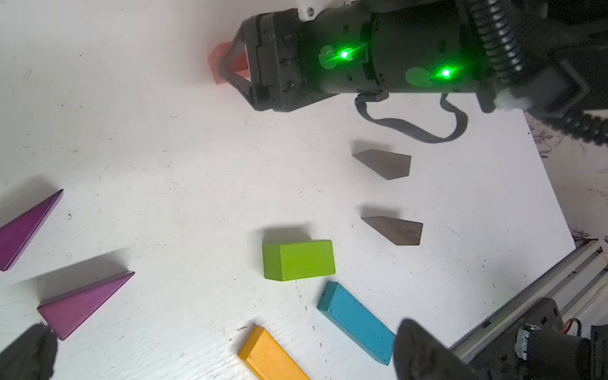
depth to the spot at pixel (114,347) (mm) = 247
the spot at pixel (305,94) camera range (mm) = 247
which nearer the spot at pixel (444,74) vs the spot at pixel (227,125) = spot at pixel (444,74)
the spot at pixel (502,35) to the spot at pixel (305,94) dist (mm) = 122
the spot at pixel (502,35) z distance from camera (mm) = 154
the spot at pixel (114,347) → the spot at pixel (269,208) length (mm) = 172
camera depth of the spot at pixel (399,195) (mm) = 464
